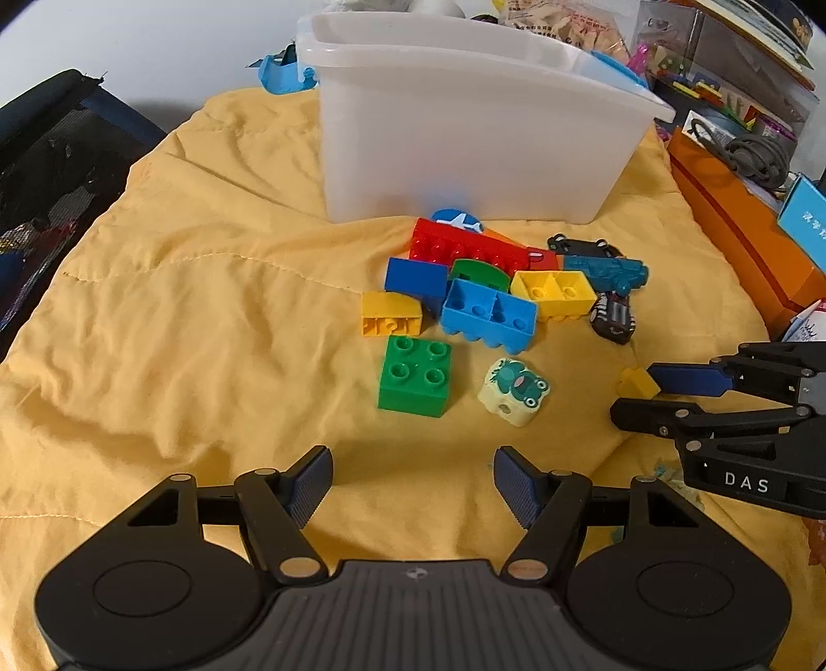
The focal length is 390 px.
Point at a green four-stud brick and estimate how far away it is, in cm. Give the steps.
Pixel: (413, 380)
Opposite edges: (410, 413), (421, 338)
Apparent size = sqrt((421 - 410)^2 + (413 - 338)^2) = 76 px
Actual size: about 3.4 cm
Distance from the camera = focal length * actual size / apparent size = 390 * 3.4 / 76 = 17.4 cm
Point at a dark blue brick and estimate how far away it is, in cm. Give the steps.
Pixel: (416, 279)
Opposite edges: (385, 281), (446, 291)
Apparent size = sqrt((446 - 385)^2 + (291 - 281)^2) = 62 px
Actual size: about 3.0 cm
Distance from the camera = focal length * actual size / apparent size = 390 * 3.0 / 62 = 18.9 cm
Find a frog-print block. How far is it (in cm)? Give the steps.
Pixel: (514, 387)
Opposite edges: (486, 375), (539, 407)
Apparent size = sqrt((539 - 486)^2 + (407 - 375)^2) = 62 px
Actual size: about 2.9 cm
Distance from the camera = focal length * actual size / apparent size = 390 * 2.9 / 62 = 18.2 cm
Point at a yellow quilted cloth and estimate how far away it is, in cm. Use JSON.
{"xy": [196, 289], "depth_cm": 19.6}
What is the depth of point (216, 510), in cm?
8.5
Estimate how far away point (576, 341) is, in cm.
21.1
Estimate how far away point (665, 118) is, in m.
0.187
